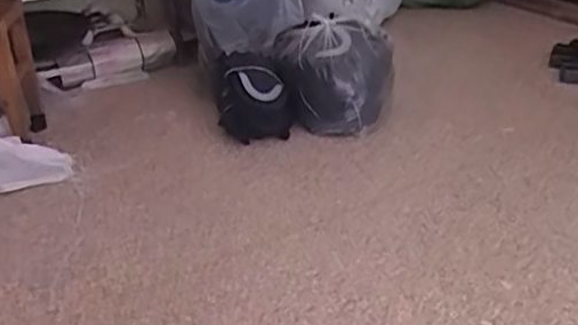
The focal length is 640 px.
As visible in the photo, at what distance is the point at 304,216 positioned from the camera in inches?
56.07

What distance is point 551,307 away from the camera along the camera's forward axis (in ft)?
3.975

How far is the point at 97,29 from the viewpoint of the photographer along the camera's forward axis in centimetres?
185.4

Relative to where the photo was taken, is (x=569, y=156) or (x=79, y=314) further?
(x=569, y=156)

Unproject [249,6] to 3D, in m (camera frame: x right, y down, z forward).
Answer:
(-0.107, -0.423, 1.750)

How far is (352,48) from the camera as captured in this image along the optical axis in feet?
5.370

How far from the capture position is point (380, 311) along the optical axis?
3.906ft

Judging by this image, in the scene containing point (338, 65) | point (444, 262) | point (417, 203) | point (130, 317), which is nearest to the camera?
point (130, 317)

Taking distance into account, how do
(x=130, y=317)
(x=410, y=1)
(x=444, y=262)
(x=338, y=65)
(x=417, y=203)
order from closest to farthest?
(x=130, y=317), (x=444, y=262), (x=417, y=203), (x=338, y=65), (x=410, y=1)

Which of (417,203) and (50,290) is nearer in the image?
(50,290)

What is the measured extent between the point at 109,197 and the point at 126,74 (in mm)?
475

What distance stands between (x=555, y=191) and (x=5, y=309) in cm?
124.3

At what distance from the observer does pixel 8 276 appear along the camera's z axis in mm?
1267

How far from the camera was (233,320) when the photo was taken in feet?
3.846

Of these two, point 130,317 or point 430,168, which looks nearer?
point 130,317

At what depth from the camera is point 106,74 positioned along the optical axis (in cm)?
176.4

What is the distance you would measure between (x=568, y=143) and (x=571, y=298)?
618 mm

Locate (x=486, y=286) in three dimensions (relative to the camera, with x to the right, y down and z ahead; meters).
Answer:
(0.386, 0.243, 1.247)

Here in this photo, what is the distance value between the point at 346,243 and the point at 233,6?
73.9cm

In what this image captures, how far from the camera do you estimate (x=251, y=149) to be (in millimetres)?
1621

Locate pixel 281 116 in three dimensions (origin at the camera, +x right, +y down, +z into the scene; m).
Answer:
(-0.019, -0.118, 1.633)

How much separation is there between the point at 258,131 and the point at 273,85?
12.2 cm

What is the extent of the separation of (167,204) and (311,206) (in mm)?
323
